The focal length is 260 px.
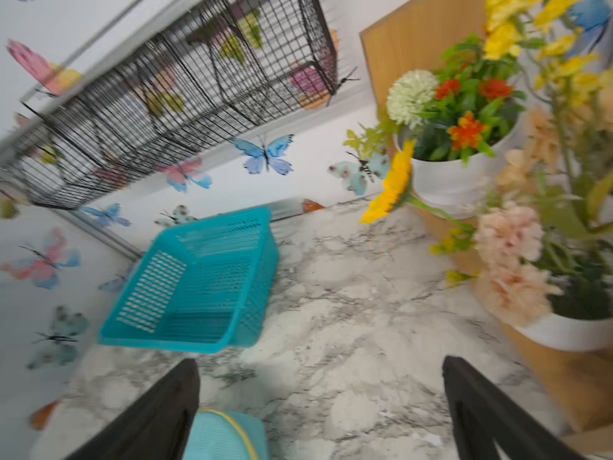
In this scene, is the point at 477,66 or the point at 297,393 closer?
the point at 477,66

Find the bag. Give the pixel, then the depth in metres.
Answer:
(224, 435), 0.296 metres

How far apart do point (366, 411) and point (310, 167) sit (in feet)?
1.339

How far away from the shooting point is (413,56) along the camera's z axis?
0.961 ft

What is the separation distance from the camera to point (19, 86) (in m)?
0.493

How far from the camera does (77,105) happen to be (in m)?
0.488

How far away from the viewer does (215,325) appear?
0.527 meters

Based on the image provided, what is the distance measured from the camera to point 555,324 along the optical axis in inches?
7.60

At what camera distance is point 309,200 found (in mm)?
603

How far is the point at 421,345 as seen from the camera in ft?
1.136

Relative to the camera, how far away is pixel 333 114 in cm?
45.9

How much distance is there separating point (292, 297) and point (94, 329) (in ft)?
2.179

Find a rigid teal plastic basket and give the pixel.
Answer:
(168,342)

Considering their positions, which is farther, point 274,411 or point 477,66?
point 274,411

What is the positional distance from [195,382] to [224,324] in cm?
45.0

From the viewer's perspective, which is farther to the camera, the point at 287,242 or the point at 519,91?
the point at 287,242

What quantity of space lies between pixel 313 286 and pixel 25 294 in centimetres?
72.9

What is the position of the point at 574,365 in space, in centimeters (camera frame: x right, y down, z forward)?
(23.7, 11.1, 21.9)

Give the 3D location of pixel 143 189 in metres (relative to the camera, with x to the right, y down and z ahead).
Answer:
(-0.410, -0.096, 0.664)
